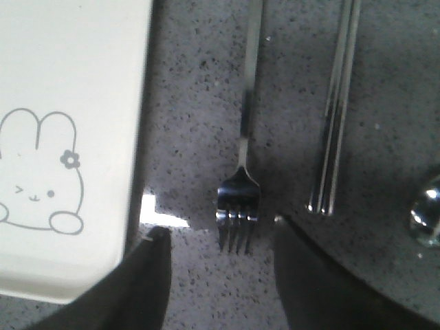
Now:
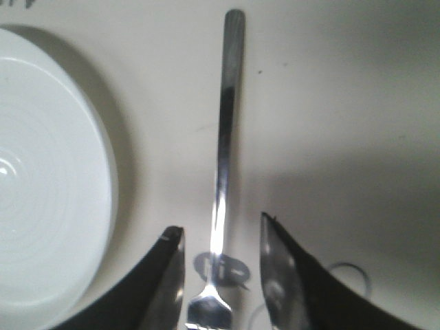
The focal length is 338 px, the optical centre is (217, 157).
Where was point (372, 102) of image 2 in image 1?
out of view
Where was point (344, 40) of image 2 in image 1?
out of view
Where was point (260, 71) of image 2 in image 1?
out of view
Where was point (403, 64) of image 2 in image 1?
out of view
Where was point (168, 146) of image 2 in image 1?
out of view
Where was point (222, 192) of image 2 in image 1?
out of view
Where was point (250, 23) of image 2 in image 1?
out of view
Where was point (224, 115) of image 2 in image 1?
out of view
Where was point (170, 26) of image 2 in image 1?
out of view
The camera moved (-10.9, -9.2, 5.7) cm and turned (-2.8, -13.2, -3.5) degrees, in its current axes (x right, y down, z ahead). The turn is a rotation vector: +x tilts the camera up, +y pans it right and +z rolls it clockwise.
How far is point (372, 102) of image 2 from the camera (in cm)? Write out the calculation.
In image 1: out of view, so can't triangulate
Depth by eye ≈ 15.4 cm
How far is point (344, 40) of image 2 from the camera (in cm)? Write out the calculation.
In image 1: out of view, so can't triangulate
Depth by eye ≈ 15.5 cm
